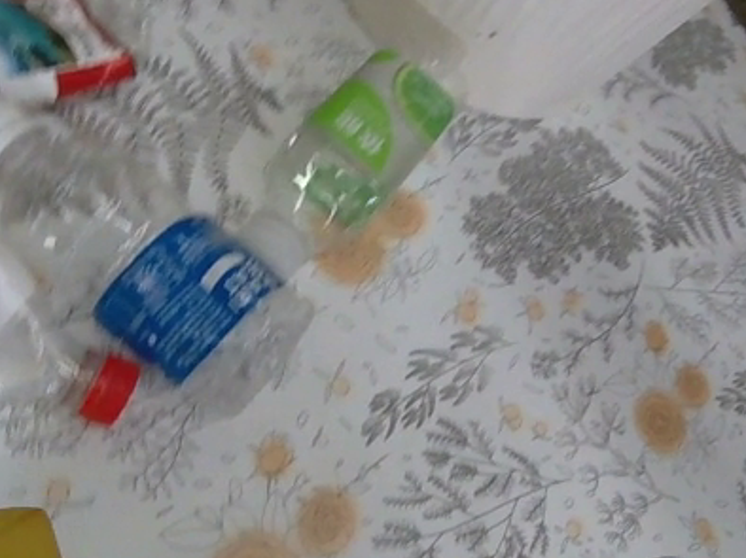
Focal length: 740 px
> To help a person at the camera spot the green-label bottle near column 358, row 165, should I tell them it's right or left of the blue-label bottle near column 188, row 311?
right
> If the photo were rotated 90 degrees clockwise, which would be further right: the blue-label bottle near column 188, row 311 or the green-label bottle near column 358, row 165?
the green-label bottle
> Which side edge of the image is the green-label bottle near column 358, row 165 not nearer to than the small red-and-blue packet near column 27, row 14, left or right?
left
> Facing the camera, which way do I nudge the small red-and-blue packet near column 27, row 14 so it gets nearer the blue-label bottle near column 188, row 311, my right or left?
left
